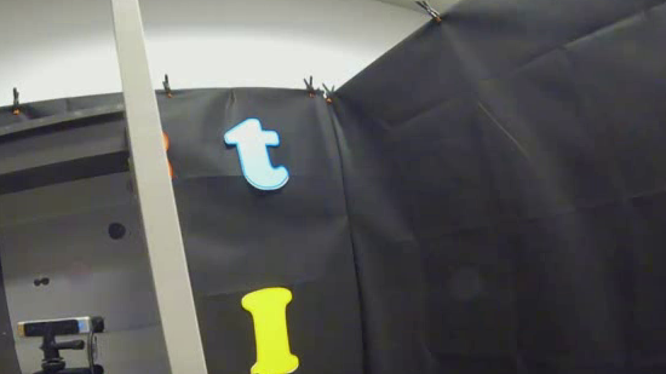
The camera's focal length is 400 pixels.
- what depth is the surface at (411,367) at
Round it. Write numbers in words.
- ninety-eight centimetres
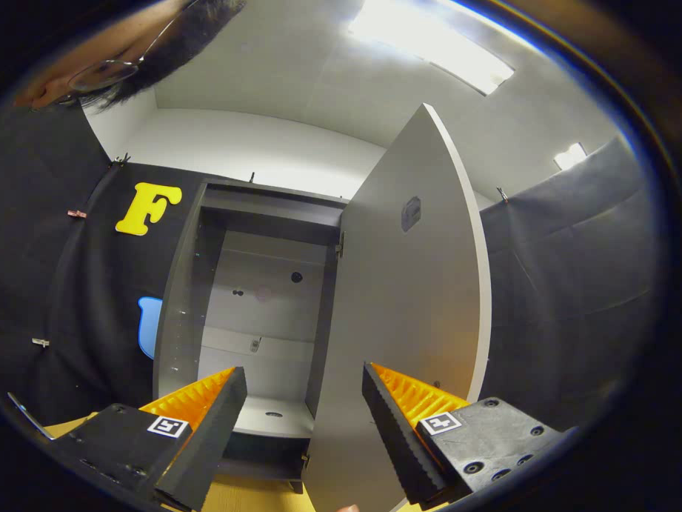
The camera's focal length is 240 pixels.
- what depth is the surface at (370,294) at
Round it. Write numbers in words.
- thirty-three centimetres
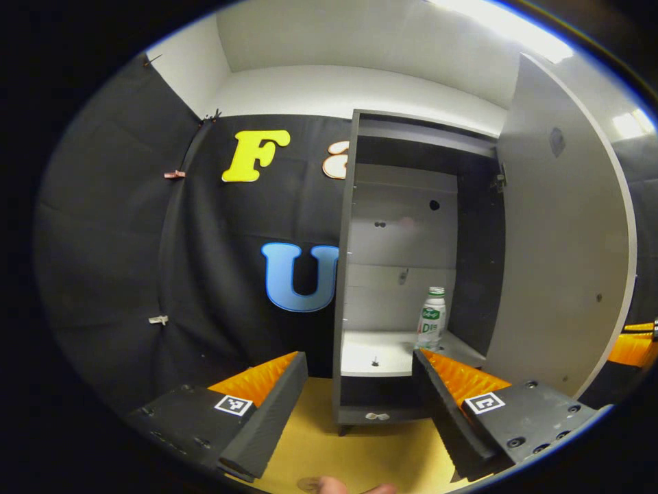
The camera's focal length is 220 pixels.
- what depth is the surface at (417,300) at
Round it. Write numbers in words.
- sixty-five centimetres
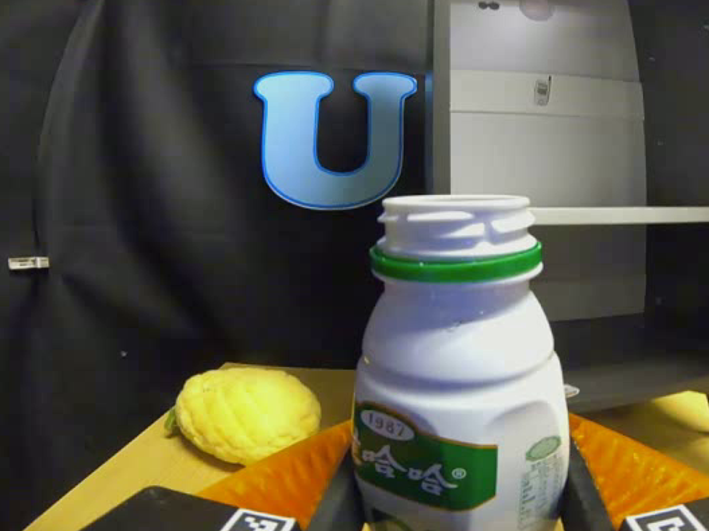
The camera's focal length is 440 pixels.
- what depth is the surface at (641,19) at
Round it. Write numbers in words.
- fifty centimetres
